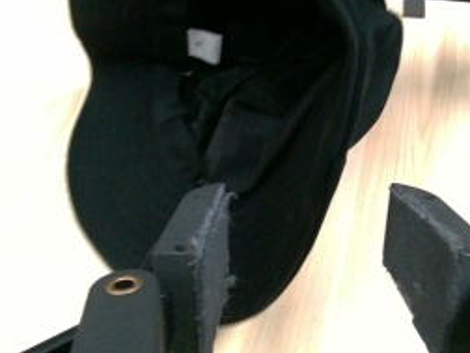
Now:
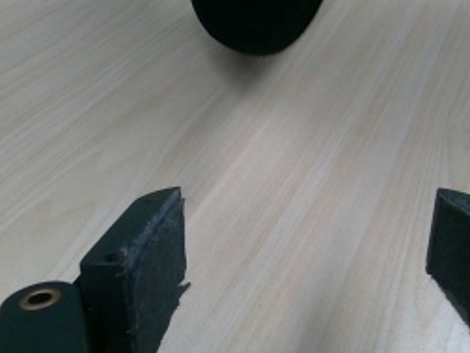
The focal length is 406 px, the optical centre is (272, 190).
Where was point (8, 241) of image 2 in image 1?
out of view
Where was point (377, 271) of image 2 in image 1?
out of view
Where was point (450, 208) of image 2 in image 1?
on the gripper
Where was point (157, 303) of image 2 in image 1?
on the gripper
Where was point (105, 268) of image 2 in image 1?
on the gripper
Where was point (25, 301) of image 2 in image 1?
on the gripper
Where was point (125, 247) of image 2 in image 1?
on the gripper
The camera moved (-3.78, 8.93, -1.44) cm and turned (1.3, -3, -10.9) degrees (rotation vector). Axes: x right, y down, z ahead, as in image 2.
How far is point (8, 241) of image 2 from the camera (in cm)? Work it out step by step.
Match in image 1: out of view, so can't triangulate
Depth ≈ 19.2 cm
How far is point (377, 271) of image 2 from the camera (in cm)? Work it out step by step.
Match in image 1: out of view, so can't triangulate
Depth ≈ 18.9 cm
